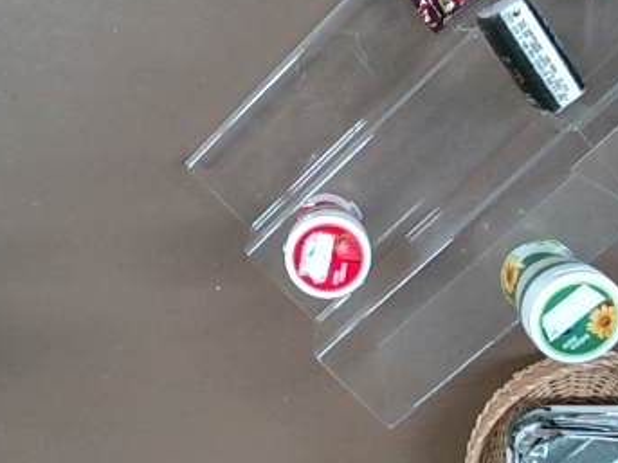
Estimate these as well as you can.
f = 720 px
Q: Give me the range from the camera to the spot at (532, 42). Use mm.
A: 410
Q: Do you think the spot at (458, 301) or the spot at (456, 418) is closer to the camera?
A: spot at (458, 301)
Q: Please report the distance between the lens and the spot at (424, 164). Use mm.
A: 583
Q: Work out how far the spot at (456, 418) is from the spot at (78, 272). Use mm.
A: 356
Q: distance from camera to the spot at (231, 344), in mm?
A: 623
Q: Can you tell how far the spot at (400, 202) is from the camera, in mm?
A: 592
